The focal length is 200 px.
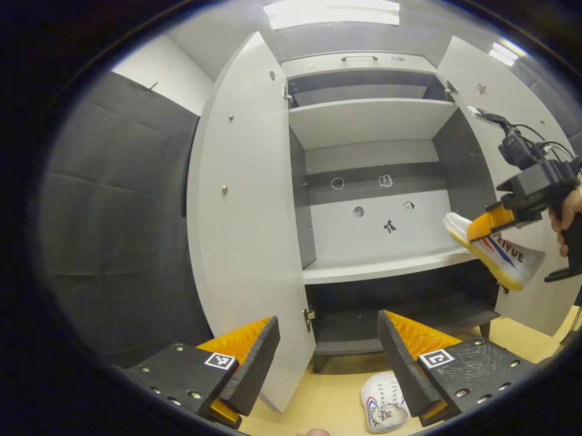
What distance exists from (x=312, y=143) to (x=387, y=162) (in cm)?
28.7

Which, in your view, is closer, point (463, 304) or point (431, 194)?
point (463, 304)

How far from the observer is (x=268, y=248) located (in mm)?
279

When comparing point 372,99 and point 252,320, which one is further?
point 372,99

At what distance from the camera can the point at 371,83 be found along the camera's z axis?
520 mm

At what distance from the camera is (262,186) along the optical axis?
292 millimetres

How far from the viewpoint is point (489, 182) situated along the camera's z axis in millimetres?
282

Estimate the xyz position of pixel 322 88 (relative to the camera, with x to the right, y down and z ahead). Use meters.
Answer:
(0.092, -0.561, 0.579)

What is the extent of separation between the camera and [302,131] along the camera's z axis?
59.1cm

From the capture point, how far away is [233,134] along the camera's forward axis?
0.220 meters

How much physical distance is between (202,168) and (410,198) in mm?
625

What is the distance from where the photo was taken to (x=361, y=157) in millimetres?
633

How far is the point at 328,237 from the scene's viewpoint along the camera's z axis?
0.636 m

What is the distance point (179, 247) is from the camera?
3.043ft

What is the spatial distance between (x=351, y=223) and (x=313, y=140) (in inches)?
14.29

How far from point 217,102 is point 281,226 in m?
0.249

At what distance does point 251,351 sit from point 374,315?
53.7 cm

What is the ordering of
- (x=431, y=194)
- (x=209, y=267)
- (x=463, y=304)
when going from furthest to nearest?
(x=431, y=194), (x=463, y=304), (x=209, y=267)

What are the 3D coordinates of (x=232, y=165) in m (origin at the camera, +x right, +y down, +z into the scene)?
(-0.071, -0.069, 0.216)

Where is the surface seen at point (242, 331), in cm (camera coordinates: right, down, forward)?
(-3.9, 9.2, 11.6)

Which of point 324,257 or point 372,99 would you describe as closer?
point 372,99

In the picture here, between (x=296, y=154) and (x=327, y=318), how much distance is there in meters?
0.596

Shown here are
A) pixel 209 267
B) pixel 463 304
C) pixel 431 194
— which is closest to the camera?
pixel 209 267
